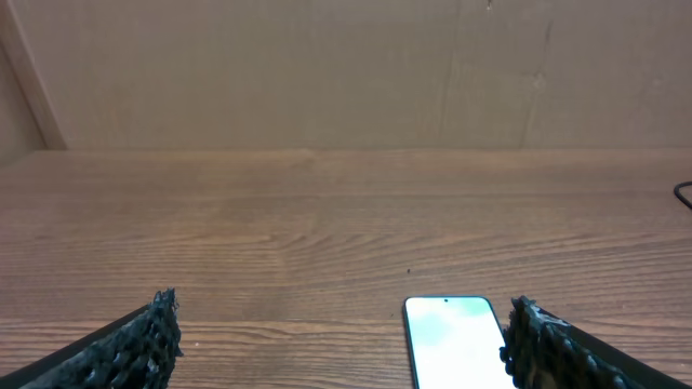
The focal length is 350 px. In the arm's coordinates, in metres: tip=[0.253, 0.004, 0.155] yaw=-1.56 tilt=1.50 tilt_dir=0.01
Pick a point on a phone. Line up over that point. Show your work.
Phone: pixel (452, 325)
Where the gripper would land: below the picture
Error right in the picture ≈ 0.088 m
Error up in the picture ≈ 0.130 m
Picture right, in the arm's axes = (cos(yaw), sin(yaw)) = (cos(-1.56), sin(-1.56)) = (0.011, -1.000)
Picture up, in the arm's axes = (-sin(yaw), cos(yaw)) = (1.000, 0.011)
Move = error right × picture right + error up × picture up = 0.088 × (0.011, -1.000) + 0.130 × (1.000, 0.011) = (0.131, -0.087) m
Goal = tip + move = (0.253, 0.004) + (0.131, -0.087) = (0.384, -0.083) m
Distance to move = √(0.131² + (-0.087)²) = 0.157 m
Already lined up (within 0.02 m)? 0.157 ≥ 0.02, so no
